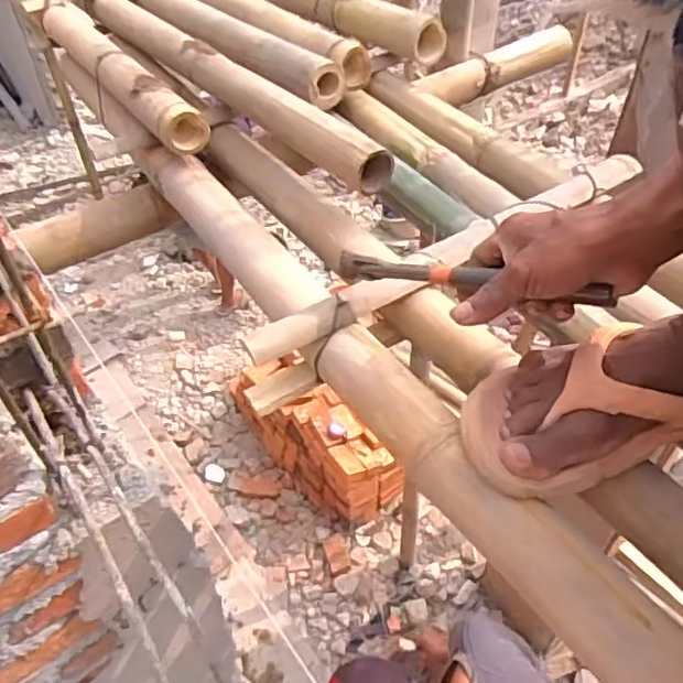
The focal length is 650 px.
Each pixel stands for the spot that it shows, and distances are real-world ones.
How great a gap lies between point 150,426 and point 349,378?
2421 millimetres

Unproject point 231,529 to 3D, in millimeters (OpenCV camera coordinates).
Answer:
(-419, 718, 2473)

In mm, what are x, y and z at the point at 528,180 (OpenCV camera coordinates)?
(222, -192, 770)

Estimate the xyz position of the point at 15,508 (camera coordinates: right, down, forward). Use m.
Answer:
(-0.268, 0.137, 0.533)

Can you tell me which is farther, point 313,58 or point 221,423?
point 221,423

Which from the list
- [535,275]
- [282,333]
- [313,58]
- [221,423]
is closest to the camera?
[535,275]

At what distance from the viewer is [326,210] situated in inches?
27.59

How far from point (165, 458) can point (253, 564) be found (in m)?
0.589

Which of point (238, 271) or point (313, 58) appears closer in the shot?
point (238, 271)

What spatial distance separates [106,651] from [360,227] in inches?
21.70

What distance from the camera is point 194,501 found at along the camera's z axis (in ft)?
8.302

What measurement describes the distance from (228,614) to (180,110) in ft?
6.411

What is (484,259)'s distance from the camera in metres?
0.500

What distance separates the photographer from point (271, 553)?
2.490 metres

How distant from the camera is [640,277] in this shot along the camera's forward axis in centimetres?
43.4

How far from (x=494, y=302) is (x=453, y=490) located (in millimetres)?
141

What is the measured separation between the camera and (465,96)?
102.4cm

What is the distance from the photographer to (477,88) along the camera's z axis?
40.07 inches

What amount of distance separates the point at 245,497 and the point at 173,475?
0.995ft

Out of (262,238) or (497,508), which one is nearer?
(497,508)

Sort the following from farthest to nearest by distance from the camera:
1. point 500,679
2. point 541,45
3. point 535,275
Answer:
1. point 500,679
2. point 541,45
3. point 535,275

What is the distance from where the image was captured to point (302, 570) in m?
2.460

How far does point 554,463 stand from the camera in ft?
1.492
